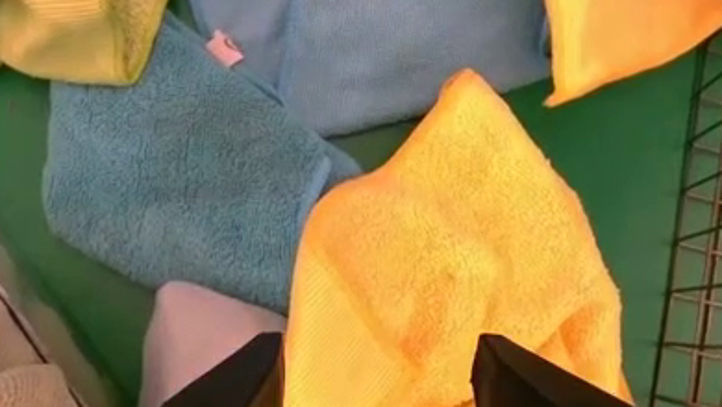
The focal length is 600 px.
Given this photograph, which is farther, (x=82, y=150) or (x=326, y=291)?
(x=82, y=150)

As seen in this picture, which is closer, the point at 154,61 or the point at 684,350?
the point at 154,61

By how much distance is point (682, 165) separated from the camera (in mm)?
361

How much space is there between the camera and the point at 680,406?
0.34 meters

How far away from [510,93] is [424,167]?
87 millimetres

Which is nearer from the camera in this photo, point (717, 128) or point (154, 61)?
point (154, 61)

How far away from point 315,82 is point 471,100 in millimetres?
79

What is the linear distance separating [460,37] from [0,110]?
0.774ft

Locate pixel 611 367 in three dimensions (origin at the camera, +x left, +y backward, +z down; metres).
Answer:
(-0.115, -0.281, 0.076)

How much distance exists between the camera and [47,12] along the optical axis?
0.24 metres

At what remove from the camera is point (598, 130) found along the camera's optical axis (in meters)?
0.35

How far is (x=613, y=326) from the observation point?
10.97 inches

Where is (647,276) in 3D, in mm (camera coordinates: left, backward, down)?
(-159, -346, 42)

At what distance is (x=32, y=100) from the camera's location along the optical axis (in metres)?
0.29

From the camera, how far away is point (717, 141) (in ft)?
1.20

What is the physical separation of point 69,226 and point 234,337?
0.354ft

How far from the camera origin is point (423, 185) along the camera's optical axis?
11.26 inches

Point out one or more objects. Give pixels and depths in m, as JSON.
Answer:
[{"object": "yellow towel", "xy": [450, 293], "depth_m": 0.272}]
